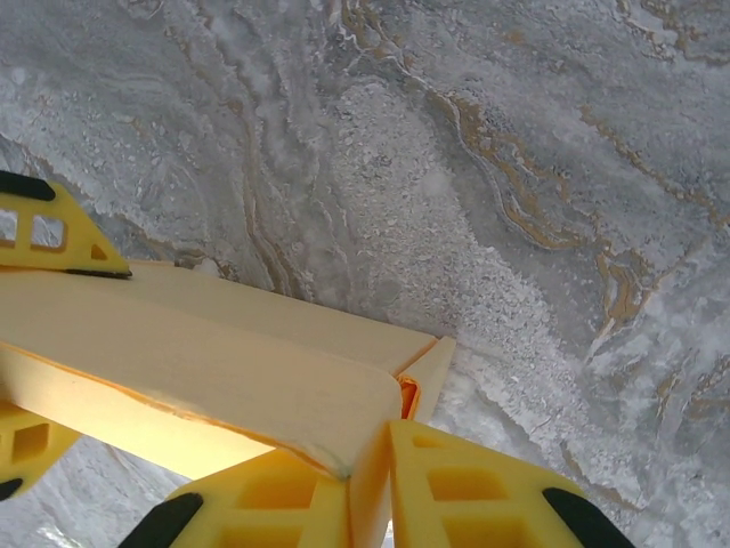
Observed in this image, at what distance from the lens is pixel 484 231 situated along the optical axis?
0.202m

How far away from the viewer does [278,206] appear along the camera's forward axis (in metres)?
0.226

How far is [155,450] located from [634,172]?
0.659ft

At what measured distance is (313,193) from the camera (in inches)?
8.72

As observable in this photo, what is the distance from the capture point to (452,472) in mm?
71

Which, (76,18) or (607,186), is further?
(76,18)

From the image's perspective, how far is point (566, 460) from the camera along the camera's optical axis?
0.625ft

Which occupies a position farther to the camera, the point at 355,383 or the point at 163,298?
the point at 163,298

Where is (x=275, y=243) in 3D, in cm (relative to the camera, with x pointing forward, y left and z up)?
(22.5, 4.6, 1.6)

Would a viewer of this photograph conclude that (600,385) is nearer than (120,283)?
No

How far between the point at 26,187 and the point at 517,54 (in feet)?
0.644

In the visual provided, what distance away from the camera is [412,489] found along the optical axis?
64 millimetres

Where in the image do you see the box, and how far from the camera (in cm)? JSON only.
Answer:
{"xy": [205, 365], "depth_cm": 10.2}

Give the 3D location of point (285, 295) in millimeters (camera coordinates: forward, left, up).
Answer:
(223, 40, -10)

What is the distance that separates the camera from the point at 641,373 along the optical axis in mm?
185

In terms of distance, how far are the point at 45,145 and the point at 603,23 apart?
30.4 centimetres

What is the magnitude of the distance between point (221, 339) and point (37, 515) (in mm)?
242

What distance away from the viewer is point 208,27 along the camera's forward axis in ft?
0.781
